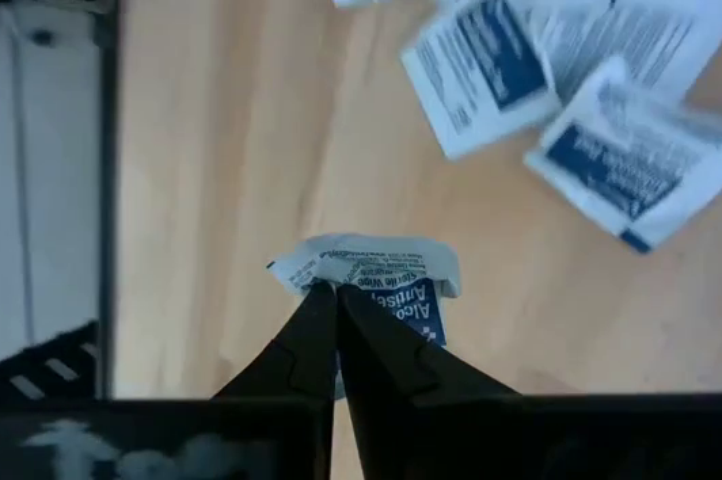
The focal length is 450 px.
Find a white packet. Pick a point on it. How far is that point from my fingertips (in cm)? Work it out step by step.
Where the fingertips would meet: pixel (344, 312), depth ≈ 10.9 cm
White packet: pixel (638, 156), depth ≈ 13.8 cm
Forward = object depth - fingertip depth = 13.8 - 10.9 = 2.9 cm
Right of the fingertips ≈ 9.6 cm
Down from the fingertips ≈ -4.4 cm
Distance = sqrt(forward^2 + right^2 + down^2) = sqrt(2.9^2 + 9.6^2 + (-4.4)^2) = 11.0 cm
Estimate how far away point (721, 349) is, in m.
0.159
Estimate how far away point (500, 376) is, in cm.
20.7
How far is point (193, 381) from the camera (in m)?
0.342
